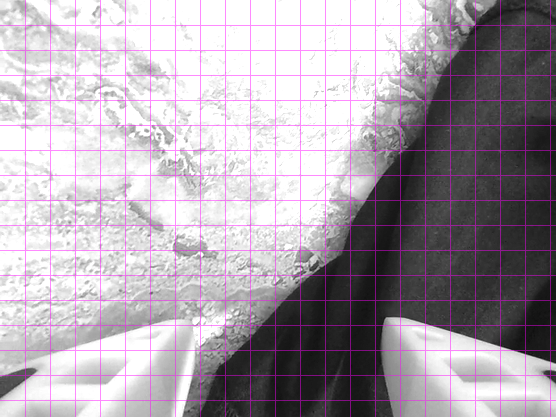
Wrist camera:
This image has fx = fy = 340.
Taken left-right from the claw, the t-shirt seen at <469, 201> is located 5.4 centimeters right.
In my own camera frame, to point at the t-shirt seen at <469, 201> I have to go up.
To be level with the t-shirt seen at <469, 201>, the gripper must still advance 2.4 centimeters.
